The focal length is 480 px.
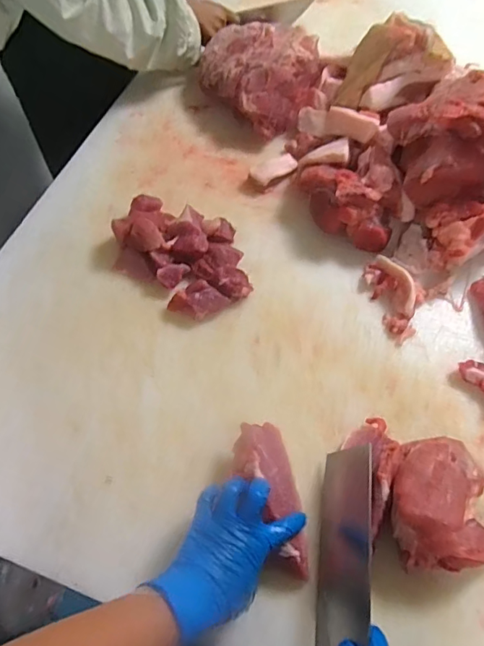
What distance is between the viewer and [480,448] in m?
0.56

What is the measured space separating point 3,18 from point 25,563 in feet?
2.63

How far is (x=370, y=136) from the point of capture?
710mm

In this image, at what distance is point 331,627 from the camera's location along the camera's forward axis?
1.517 ft

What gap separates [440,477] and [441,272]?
0.30 m

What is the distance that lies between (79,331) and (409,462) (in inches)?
17.53

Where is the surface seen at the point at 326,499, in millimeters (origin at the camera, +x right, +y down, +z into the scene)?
(94, 195, 532)

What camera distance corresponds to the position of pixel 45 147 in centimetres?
100.1

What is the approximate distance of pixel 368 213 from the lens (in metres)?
0.66

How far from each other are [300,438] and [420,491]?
0.15 metres

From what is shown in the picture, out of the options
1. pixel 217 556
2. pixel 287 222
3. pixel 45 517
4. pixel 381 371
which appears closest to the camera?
pixel 217 556

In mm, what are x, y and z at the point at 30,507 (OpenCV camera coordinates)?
(-240, 210, 548)

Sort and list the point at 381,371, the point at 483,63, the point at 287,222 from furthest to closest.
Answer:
the point at 483,63
the point at 287,222
the point at 381,371

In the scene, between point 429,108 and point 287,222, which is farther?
point 287,222

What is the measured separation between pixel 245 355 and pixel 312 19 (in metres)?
0.73

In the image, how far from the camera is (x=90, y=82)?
905mm

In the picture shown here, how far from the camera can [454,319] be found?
0.65 metres

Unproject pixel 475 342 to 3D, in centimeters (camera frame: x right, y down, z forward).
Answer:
(30.4, 2.5, 62.7)

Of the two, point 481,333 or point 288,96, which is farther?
point 288,96

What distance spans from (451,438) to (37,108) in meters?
0.93

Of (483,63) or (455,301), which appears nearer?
(455,301)

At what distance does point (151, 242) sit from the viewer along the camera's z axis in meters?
0.67

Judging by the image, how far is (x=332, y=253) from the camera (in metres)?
0.70
